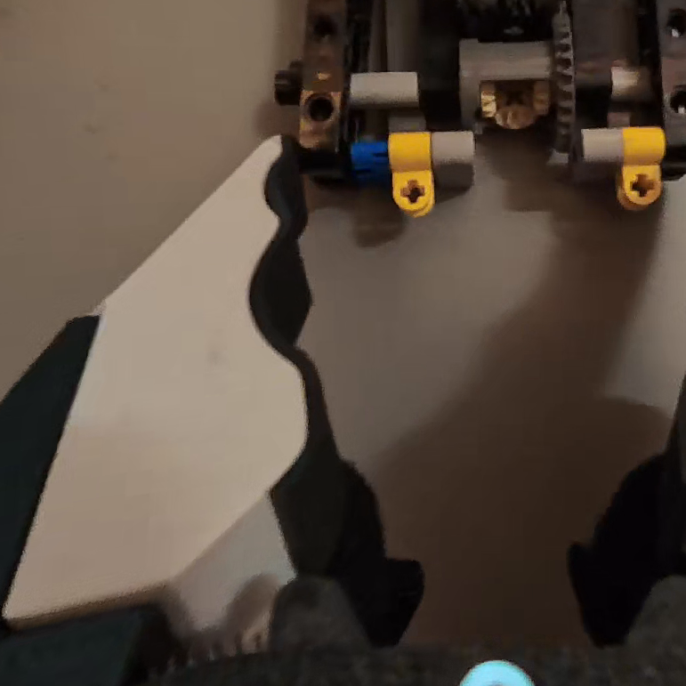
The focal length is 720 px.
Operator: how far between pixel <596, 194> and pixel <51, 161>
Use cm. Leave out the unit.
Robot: 12.0
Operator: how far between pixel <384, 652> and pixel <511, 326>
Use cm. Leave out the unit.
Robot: 10.5
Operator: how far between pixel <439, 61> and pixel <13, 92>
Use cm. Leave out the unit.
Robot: 9.6
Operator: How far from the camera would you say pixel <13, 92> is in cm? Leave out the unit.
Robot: 17.2
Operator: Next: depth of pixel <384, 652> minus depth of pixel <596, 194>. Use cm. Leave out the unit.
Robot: -9.2
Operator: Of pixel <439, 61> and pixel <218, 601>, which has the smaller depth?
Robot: pixel <218, 601>
